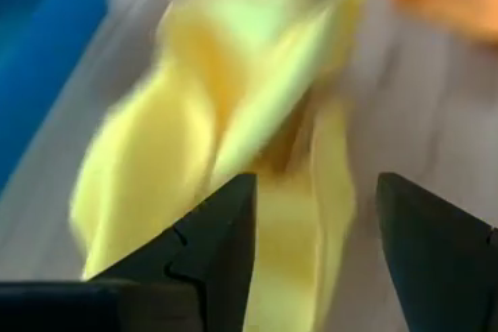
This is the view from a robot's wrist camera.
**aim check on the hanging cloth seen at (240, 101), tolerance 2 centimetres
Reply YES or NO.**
NO.

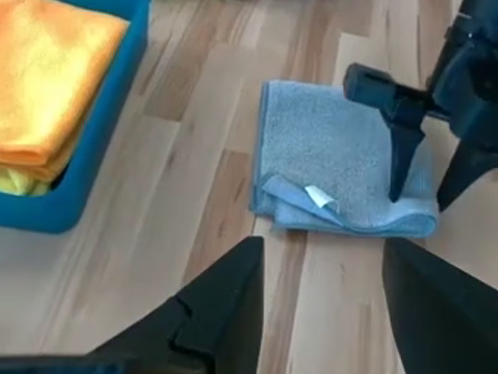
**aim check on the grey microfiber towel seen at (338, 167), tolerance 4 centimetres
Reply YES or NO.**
NO.

